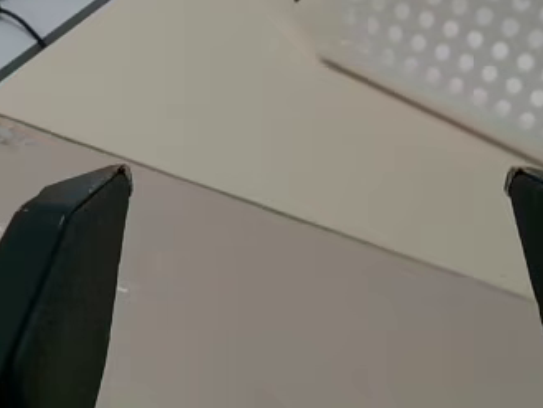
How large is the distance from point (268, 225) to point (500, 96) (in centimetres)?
15.7

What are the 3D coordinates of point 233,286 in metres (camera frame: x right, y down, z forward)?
(-0.015, 0.033, 0.266)

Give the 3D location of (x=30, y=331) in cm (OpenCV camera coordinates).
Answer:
(-2.3, 1.2, 6.4)

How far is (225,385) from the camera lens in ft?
0.75

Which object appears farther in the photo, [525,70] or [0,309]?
[525,70]

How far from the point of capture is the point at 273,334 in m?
0.25

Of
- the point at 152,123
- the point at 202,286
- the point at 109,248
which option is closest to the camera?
the point at 109,248

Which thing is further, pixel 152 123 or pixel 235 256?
pixel 152 123

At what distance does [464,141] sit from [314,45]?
0.397 ft

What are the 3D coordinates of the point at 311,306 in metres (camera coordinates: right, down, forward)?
(0.016, 0.040, 0.264)

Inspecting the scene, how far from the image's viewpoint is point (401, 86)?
0.39m

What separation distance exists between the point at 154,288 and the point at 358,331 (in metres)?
0.08

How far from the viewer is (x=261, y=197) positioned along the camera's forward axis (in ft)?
1.01

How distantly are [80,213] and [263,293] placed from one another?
190 mm

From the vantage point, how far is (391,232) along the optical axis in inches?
12.06

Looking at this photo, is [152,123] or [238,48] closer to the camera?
[152,123]

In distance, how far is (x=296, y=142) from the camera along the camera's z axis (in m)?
0.35

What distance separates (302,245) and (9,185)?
0.13 m

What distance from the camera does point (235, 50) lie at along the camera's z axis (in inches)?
16.20

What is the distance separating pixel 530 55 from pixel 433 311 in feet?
0.50

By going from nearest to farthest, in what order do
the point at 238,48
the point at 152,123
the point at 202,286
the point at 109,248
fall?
the point at 109,248 → the point at 202,286 → the point at 152,123 → the point at 238,48

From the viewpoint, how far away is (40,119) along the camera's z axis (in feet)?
1.07

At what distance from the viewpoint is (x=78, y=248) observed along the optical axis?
0.256 ft
